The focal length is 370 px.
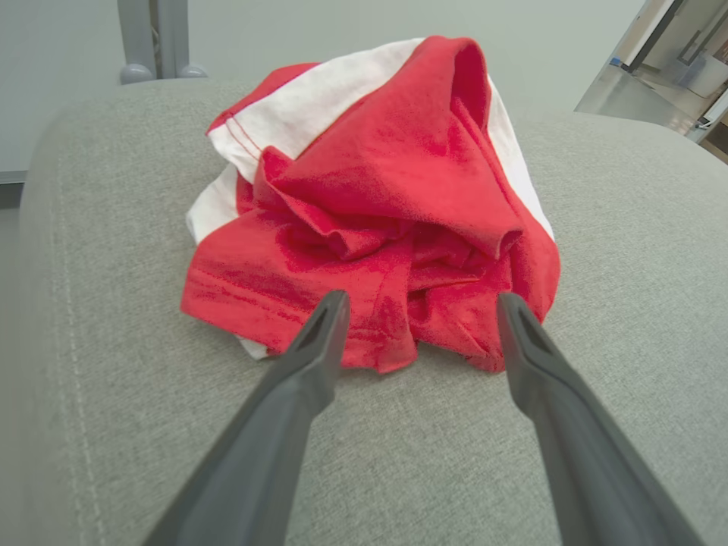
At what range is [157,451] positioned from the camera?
0.151 metres

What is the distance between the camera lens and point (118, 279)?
19.6 cm

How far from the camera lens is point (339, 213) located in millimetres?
158

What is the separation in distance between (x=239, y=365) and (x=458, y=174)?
0.129 m

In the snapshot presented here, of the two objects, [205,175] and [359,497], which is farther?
[205,175]

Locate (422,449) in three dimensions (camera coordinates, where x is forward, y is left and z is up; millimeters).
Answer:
(155, -25, -74)

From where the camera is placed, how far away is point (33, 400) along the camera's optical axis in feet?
0.581

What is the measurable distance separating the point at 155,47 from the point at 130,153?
0.376m

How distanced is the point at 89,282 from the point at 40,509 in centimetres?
10.0

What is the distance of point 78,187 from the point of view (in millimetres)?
238

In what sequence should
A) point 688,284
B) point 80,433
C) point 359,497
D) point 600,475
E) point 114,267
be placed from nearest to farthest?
point 600,475 → point 359,497 → point 80,433 → point 114,267 → point 688,284

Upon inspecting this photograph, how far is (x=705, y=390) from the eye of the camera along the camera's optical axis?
0.217 m

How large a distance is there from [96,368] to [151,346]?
2.5 cm

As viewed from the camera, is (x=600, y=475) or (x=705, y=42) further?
(x=705, y=42)

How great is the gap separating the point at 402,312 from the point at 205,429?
0.297ft

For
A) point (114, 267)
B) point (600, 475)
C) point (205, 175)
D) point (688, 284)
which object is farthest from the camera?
point (688, 284)

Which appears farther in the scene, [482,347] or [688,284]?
[688,284]

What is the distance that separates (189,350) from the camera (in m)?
0.172

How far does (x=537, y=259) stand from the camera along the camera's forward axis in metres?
0.170

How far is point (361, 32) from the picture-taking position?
605mm

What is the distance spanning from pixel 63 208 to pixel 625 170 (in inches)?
21.51

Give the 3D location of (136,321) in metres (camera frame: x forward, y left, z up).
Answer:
(0.182, 0.104, -0.022)

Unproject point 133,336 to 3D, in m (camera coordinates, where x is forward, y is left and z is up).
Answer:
(0.178, 0.103, -0.028)
